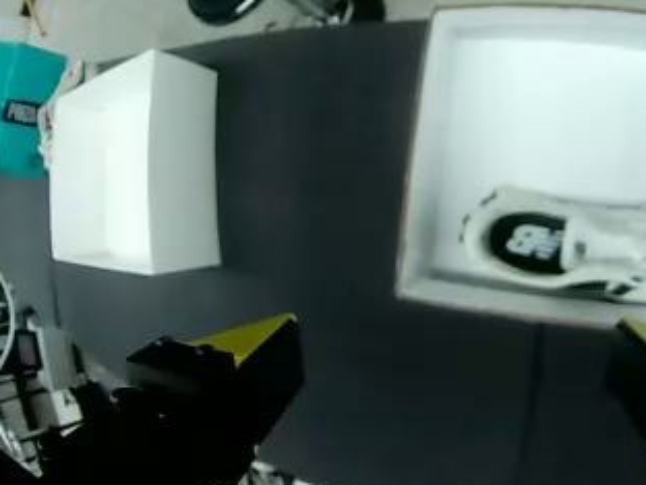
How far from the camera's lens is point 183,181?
62.3cm

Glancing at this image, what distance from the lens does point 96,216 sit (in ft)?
2.853

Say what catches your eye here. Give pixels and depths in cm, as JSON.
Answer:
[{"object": "shoe", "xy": [611, 243], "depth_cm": 32.3}]

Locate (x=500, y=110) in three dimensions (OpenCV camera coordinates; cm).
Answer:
(19.4, -14.5, 44.0)

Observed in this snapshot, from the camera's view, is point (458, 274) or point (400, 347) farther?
point (400, 347)

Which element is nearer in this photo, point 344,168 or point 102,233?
point 344,168

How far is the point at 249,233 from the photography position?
64.9 centimetres

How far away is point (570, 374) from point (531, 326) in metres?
0.077

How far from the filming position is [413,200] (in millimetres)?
410

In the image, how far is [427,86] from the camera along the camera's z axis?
0.394 meters

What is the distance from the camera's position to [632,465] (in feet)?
1.310

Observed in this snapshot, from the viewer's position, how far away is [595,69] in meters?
0.377

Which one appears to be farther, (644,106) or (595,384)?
(595,384)

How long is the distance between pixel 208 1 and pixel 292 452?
99.9 cm

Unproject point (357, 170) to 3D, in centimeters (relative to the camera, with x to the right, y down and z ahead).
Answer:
(4.2, -8.9, 54.4)

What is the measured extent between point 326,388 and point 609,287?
40.6cm

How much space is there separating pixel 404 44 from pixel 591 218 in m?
0.313

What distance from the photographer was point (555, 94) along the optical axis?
405 mm
